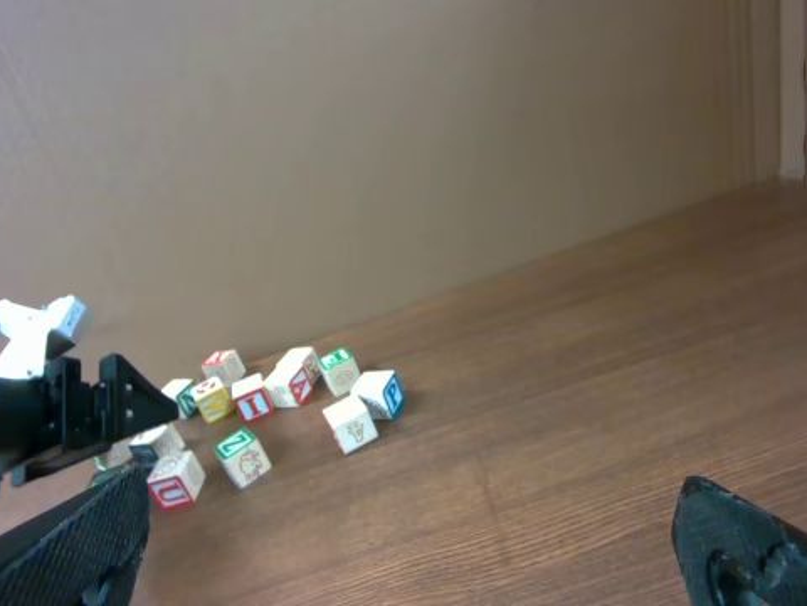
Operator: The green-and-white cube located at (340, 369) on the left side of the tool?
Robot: Yes
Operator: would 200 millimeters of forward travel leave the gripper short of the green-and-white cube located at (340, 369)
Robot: Yes
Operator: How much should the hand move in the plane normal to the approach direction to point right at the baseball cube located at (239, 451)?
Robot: The sideways and vertical offset from the gripper's axis to the baseball cube located at (239, 451) is 137 millimeters to the left and 214 millimeters down.
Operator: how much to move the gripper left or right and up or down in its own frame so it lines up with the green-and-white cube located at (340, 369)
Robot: You'd move 68 millimeters to the left and 194 millimeters down.
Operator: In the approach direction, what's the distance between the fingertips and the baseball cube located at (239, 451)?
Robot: I'd say 268 millimeters.
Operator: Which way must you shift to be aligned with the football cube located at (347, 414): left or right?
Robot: From what I can see, left.
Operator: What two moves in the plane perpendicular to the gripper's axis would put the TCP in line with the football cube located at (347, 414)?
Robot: In the gripper's own frame, pointing the fingers straight at the football cube located at (347, 414) calls for a shift of 52 millimeters to the left and 187 millimeters down.
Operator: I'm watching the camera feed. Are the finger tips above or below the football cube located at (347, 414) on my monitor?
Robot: In the photo, the finger tips are below the football cube located at (347, 414).
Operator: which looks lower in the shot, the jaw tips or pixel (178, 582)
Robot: In the shot, pixel (178, 582) appears lower than the jaw tips.
